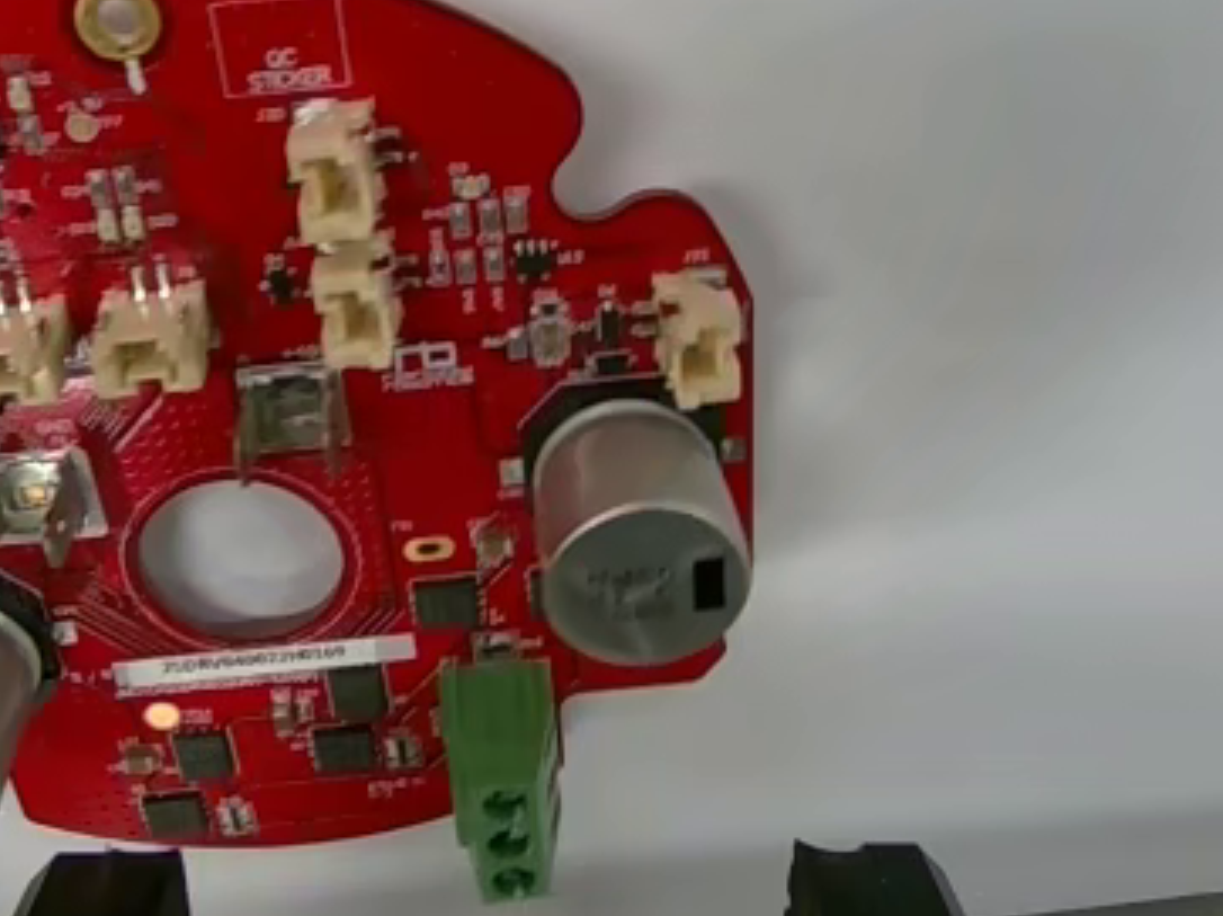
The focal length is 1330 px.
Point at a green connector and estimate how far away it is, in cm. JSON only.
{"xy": [498, 738], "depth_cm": 11.9}
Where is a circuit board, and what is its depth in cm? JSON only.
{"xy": [15, 278], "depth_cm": 10.4}
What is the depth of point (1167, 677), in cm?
13.5
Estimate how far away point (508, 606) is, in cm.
12.3
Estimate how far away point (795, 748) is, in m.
0.135
